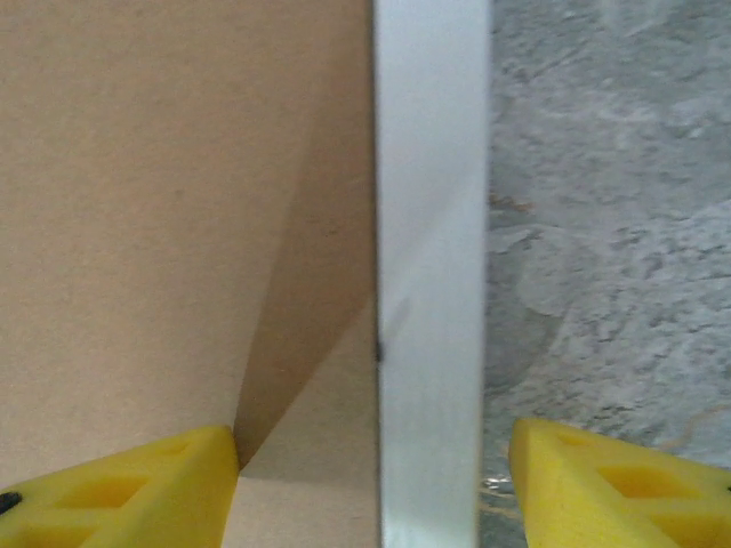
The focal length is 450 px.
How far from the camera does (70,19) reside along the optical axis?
0.320 feet

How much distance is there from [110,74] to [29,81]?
2.0 centimetres

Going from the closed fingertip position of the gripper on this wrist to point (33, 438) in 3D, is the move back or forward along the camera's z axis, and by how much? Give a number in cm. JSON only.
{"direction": "forward", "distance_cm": 2.0}

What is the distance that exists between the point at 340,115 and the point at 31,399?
0.105 metres

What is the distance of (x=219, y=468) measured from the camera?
0.283ft

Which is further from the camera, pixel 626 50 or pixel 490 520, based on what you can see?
pixel 490 520

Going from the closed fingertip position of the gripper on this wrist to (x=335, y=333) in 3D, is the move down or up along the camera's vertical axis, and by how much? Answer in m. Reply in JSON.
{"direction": "up", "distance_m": 0.022}

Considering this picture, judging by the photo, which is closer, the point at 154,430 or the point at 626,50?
the point at 626,50

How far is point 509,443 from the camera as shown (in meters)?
0.096

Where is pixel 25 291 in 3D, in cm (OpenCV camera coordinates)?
(-8.3, 0.4, 10.8)

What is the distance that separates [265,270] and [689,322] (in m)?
0.092

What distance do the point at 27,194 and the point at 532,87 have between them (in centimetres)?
11.7

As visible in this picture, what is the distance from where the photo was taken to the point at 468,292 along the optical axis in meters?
0.091

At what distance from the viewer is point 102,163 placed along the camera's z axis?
0.101 meters

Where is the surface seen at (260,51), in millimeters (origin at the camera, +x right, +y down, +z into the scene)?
(-22, -47, 94)

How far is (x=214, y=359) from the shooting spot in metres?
0.105

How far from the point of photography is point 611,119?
91mm

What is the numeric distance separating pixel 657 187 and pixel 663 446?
5.7 cm

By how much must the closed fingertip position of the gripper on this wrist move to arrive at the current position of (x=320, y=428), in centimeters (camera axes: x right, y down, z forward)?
(-1.2, 0.1, 1.1)

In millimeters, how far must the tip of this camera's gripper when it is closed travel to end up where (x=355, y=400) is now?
12

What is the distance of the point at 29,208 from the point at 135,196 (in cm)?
2.8

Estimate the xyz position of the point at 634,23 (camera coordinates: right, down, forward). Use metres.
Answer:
(0.053, -0.050, 0.087)

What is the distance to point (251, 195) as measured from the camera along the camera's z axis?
98mm

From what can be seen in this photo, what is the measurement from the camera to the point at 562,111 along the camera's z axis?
9.2 cm
